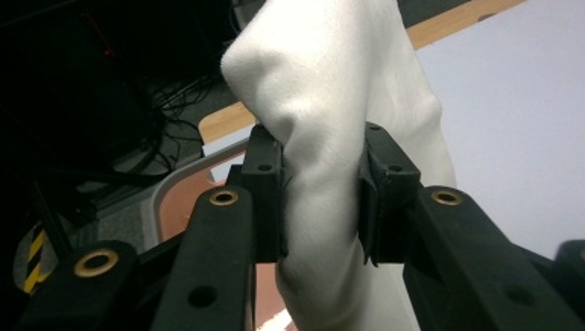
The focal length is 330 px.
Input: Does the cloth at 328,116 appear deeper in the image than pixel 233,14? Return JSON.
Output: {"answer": false}
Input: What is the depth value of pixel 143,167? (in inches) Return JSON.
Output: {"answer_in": 64}
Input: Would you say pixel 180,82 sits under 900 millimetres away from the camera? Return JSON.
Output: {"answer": false}
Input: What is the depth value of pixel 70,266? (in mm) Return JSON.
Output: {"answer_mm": 59}
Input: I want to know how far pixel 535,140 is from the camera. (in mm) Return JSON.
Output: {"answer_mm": 370}
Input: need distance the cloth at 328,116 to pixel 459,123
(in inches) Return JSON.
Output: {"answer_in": 15}
